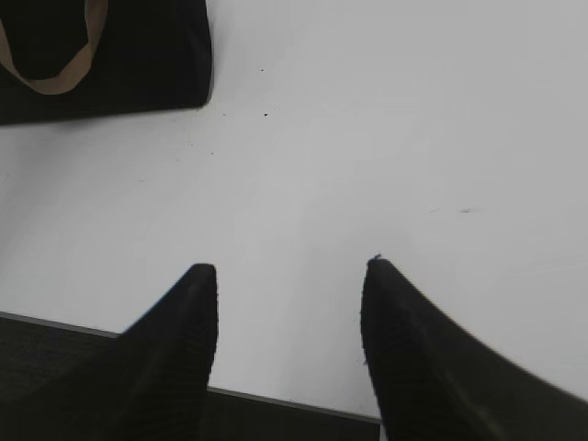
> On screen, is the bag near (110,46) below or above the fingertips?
above
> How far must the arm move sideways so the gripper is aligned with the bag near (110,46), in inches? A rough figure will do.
left 6 inches
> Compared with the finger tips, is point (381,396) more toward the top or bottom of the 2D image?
bottom
